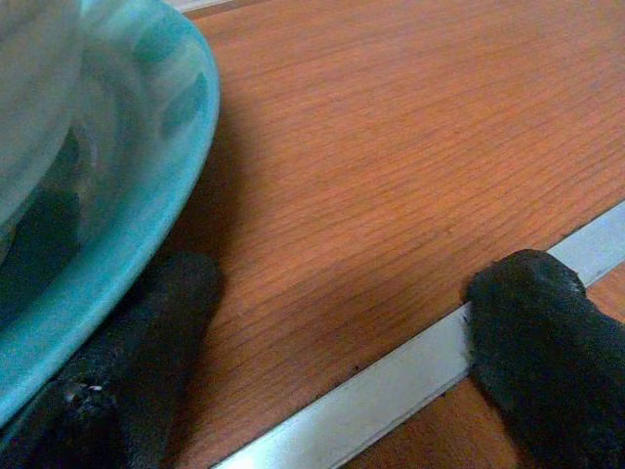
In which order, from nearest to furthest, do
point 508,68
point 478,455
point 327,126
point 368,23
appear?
point 478,455, point 327,126, point 508,68, point 368,23

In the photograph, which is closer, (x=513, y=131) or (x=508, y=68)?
(x=513, y=131)

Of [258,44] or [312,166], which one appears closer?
[312,166]

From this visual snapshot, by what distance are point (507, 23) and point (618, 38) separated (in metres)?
0.05

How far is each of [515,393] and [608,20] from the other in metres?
0.23

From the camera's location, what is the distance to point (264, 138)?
0.14 m

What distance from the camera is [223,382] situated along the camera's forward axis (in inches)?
3.52

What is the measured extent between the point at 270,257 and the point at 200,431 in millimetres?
46

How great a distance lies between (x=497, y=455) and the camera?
0.08 m

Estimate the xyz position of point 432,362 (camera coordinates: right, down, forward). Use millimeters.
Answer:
(28, 31, 92)

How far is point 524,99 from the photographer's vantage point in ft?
0.53

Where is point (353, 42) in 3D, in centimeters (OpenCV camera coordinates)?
(2.0, -9.4, 19.5)

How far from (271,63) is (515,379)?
0.16m

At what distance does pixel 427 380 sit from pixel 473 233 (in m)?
0.05

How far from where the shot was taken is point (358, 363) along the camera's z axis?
0.09 metres

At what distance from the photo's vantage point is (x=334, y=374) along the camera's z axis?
91 millimetres

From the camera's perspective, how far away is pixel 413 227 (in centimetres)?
11.8

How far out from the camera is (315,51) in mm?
189

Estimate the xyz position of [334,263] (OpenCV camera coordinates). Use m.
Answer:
(0.006, 0.009, 0.110)

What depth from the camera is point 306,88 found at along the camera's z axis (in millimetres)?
166

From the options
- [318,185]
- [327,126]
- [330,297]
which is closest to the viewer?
[330,297]

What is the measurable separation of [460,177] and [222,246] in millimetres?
81

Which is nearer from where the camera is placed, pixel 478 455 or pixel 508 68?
pixel 478 455
